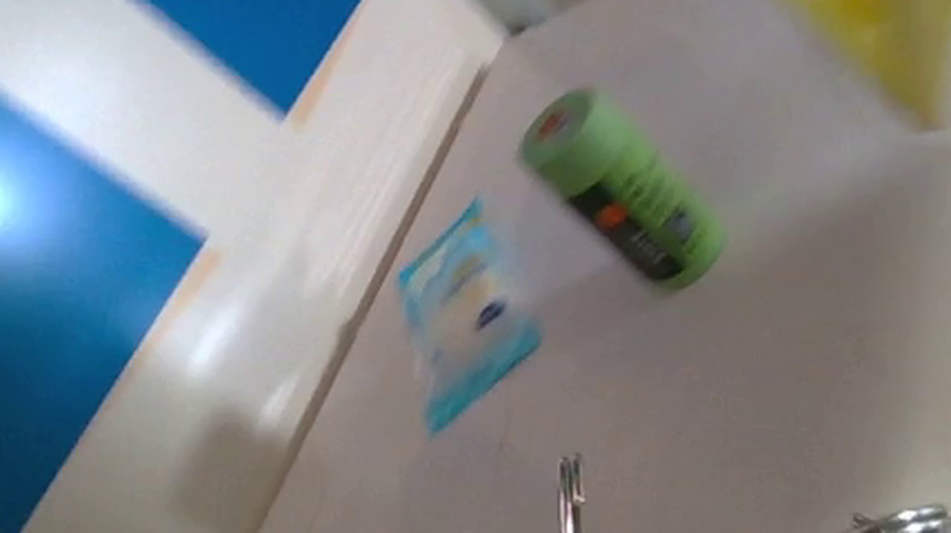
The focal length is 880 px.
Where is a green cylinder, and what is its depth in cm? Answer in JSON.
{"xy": [583, 145], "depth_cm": 40.1}
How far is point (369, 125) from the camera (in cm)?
78.6
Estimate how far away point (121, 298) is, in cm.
61.3
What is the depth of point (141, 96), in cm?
64.7
